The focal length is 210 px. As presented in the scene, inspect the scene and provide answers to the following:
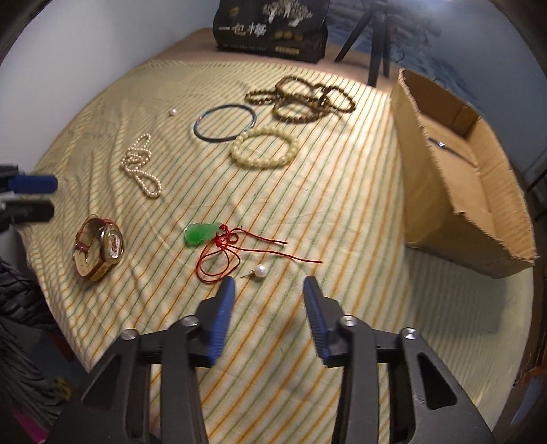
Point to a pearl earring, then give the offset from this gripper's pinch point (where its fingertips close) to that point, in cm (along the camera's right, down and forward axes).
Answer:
(259, 271), offset (-0.7, -0.7, 0.9)

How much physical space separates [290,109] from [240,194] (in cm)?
13.1

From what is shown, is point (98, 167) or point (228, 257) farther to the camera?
point (98, 167)

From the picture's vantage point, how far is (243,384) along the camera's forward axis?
0.356 ft

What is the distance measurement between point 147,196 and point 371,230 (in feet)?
0.650

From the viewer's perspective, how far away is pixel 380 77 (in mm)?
297

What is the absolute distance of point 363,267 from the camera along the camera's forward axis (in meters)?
0.141

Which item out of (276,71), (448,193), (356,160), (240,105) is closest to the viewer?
(448,193)

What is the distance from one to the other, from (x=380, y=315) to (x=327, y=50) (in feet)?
1.741

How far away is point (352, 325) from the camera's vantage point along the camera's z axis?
2.84 inches

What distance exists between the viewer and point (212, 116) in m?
0.215

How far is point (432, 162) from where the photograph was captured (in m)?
0.106

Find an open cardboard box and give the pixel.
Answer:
(454, 178)

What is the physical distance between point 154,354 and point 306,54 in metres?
0.442

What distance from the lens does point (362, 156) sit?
185 mm

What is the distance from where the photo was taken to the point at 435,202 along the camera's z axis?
0.347 ft

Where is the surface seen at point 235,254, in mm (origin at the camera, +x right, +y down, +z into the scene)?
(-23, 19, 142)

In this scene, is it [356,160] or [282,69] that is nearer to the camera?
[356,160]

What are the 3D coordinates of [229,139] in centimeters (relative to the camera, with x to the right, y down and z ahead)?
(-3.9, -8.7, 19.5)
